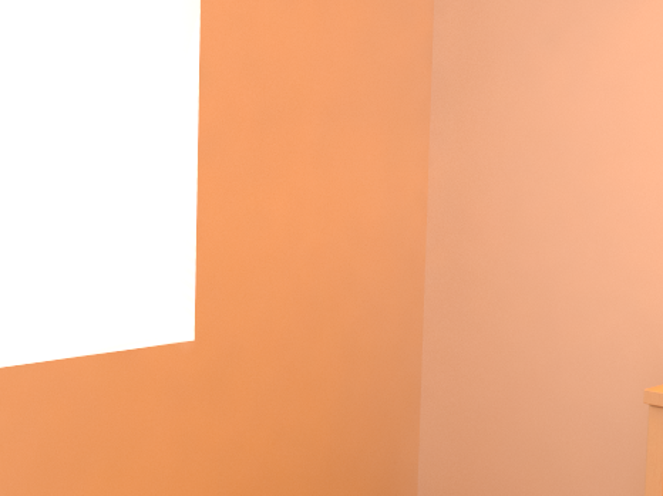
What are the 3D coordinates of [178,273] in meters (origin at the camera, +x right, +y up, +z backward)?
(-0.47, -0.08, -3.86)

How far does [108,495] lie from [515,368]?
60.8 inches

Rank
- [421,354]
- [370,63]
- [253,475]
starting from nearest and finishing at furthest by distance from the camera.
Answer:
[253,475] → [370,63] → [421,354]

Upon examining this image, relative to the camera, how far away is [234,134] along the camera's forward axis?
388cm

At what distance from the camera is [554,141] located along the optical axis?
14.1 ft

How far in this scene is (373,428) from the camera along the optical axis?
4522 millimetres

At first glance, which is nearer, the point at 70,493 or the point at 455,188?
the point at 70,493

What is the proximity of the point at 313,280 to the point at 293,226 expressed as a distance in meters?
0.21

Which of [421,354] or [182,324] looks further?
[421,354]

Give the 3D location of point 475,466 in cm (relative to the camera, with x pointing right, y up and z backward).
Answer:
(51, -78, -457)

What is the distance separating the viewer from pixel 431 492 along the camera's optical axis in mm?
4710

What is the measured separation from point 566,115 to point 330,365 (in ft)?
3.76

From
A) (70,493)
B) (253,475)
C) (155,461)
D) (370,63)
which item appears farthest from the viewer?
(370,63)

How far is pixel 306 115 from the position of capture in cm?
412

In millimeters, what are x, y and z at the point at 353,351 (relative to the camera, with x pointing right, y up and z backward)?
(74, -360, -4407)

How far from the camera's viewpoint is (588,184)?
13.8 ft

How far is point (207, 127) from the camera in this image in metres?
3.80

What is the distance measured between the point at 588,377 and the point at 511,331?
32 cm

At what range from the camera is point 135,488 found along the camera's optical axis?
3.70 meters

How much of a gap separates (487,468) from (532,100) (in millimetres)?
1303

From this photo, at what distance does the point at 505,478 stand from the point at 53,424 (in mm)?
1750

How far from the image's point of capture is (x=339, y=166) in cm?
427

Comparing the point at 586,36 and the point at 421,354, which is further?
the point at 421,354
